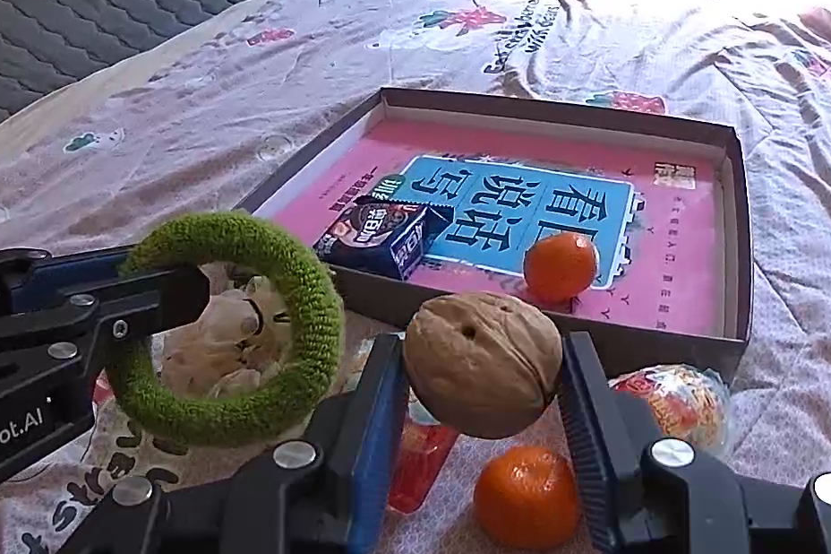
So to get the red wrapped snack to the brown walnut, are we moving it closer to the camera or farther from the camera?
closer
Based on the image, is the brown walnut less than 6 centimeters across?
yes
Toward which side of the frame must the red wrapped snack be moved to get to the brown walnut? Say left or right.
left
